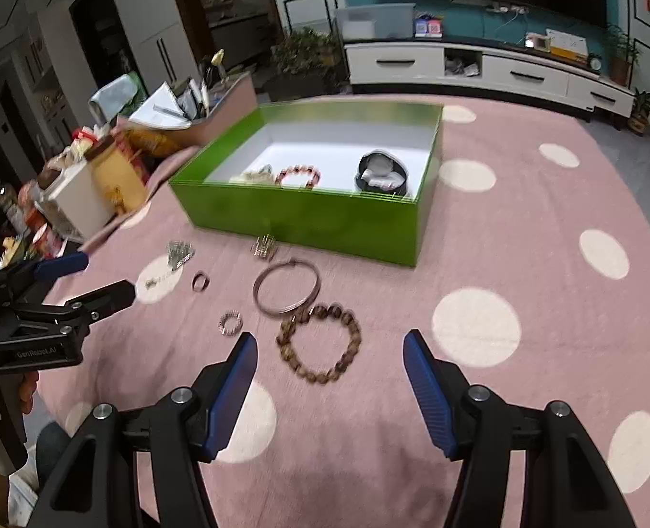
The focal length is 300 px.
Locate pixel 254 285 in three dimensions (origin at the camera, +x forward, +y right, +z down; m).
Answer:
(0.266, -0.065, 0.020)

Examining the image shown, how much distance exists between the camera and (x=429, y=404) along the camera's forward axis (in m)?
0.083

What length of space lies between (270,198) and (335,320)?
0.117 metres

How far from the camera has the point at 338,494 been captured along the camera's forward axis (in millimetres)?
146

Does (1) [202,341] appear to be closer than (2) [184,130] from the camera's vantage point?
Yes

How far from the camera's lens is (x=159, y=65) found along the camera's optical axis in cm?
208.5

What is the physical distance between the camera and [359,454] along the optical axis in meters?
0.162

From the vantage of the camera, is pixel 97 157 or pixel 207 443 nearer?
pixel 207 443

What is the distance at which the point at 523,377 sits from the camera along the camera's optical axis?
16.6 centimetres

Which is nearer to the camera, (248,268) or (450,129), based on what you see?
(248,268)

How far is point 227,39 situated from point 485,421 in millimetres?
3568

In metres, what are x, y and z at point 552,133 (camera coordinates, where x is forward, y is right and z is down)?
(0.364, 0.398, -0.229)

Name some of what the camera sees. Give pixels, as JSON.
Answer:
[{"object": "wooden bead bracelet", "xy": [319, 347]}]

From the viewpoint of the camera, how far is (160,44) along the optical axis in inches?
74.18

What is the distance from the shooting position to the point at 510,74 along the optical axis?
1.239 m

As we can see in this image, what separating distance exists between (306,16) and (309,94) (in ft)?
2.309

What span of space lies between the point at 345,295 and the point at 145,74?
11.036 feet

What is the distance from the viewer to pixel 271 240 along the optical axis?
0.287m
